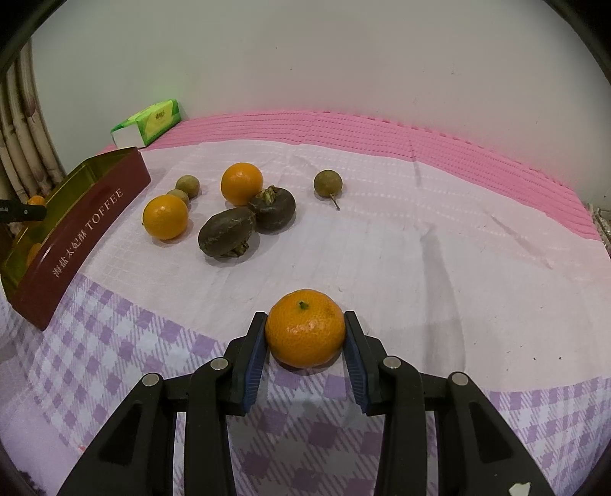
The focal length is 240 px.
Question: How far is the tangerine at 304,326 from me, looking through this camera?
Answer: 9.7 centimeters

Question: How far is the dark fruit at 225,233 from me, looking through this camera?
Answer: 13.6 centimeters

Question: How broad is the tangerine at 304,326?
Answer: 3.8 centimeters

